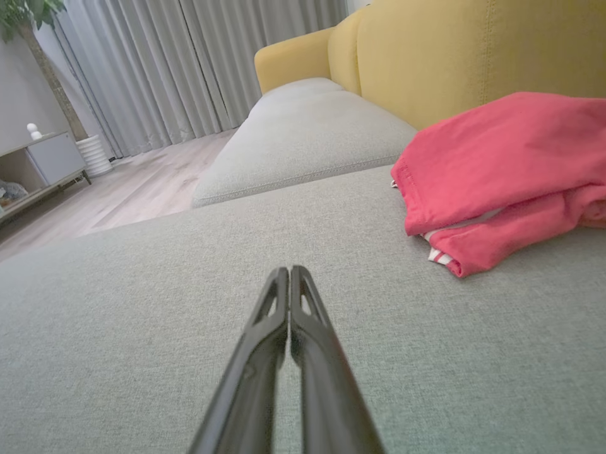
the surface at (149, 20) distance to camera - 10.6 feet
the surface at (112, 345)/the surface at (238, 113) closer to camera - The surface at (112, 345)
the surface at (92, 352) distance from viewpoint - 0.8 feet
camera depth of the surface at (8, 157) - 7.3 feet
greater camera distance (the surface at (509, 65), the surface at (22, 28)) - The surface at (22, 28)
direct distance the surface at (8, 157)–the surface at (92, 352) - 9.6 feet
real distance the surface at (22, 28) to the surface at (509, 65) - 12.0 feet
